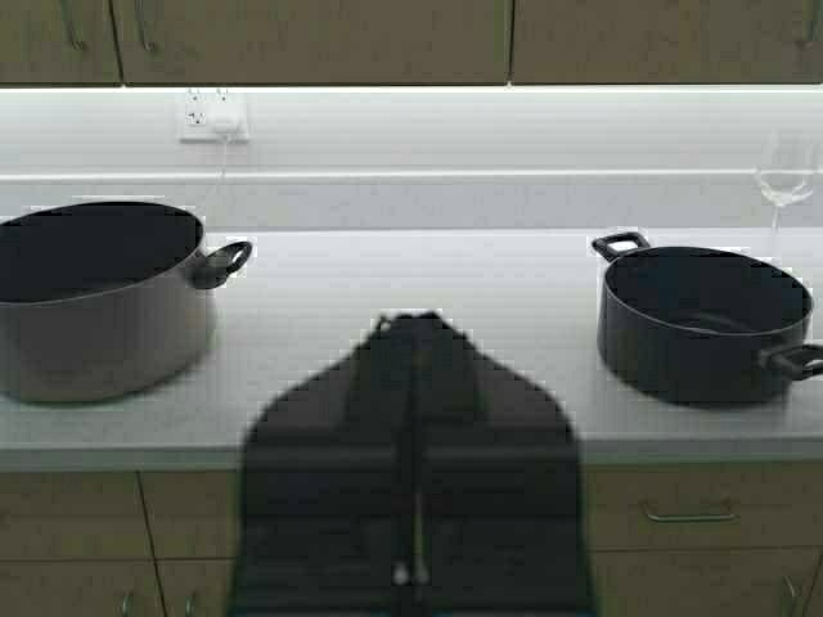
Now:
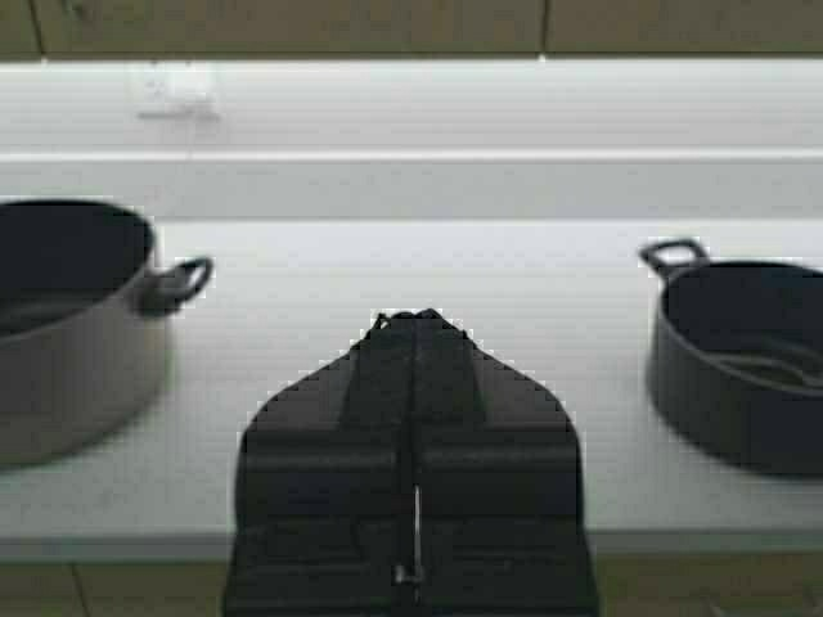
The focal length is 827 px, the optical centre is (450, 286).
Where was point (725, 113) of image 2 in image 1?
[672, 138]
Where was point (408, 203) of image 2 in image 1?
[406, 215]
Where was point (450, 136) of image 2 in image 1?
[442, 158]
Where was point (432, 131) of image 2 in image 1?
[427, 154]
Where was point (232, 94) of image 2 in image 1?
[260, 123]
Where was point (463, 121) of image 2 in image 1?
[453, 145]
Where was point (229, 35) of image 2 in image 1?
[270, 66]
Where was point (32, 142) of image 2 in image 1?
[91, 163]
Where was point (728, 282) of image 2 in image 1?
[665, 266]
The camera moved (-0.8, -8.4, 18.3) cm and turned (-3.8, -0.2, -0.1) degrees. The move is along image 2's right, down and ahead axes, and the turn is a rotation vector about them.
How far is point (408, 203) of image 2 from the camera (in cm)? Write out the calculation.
In image 1: (406, 215)
Lens distortion: small
Without the rotation = (406, 215) rotated by (3.8, 0.2, 0.1) degrees = (409, 159)
Parallax in y = 159 - 203 = -44 px
Pixels from centre = 159 - 286 = -127 px
Depth = (focal length * move down - pixels from centre * move ahead) / parallax = (827 * (-8.4) - (-127) * 18.3) / (-44) = (-6946.8 - (-2324.1)) / (-44) = -4622.7 / (-44) = 105.1 cm
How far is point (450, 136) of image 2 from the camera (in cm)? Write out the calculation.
In image 1: (442, 158)
Lens distortion: small
Without the rotation = (442, 158) rotated by (3.8, 0.2, 0.1) degrees = (445, 101)
Parallax in y = 101 - 136 = -35 px
Pixels from centre = 101 - 286 = -185 px
Depth = (focal length * move down - pixels from centre * move ahead) / parallax = (827 * (-8.4) - (-185) * 18.3) / (-35) = (-6946.8 - (-3385.5)) / (-35) = -3561.3 / (-35) = 101.8 cm
